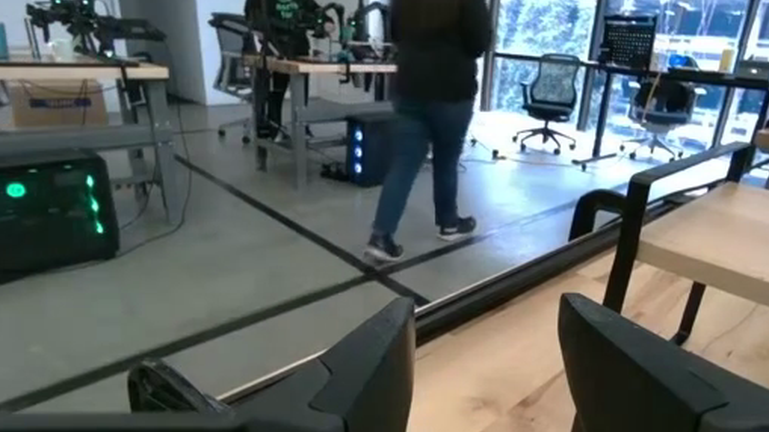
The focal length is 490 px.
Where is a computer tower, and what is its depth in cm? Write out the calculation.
Pixel: (40, 195)
Endpoints: (30, 154), (56, 265)
Apparent size = √((56 − 30)² + (265 − 154)²) = 114 px
Physical size ≈ 49.3 cm
Distance = focal length × physical size / apparent size = 490 × 49.3 / 114 = 211.9 cm
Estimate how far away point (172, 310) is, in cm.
190.9
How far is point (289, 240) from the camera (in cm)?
259.3
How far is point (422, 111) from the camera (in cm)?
219.9
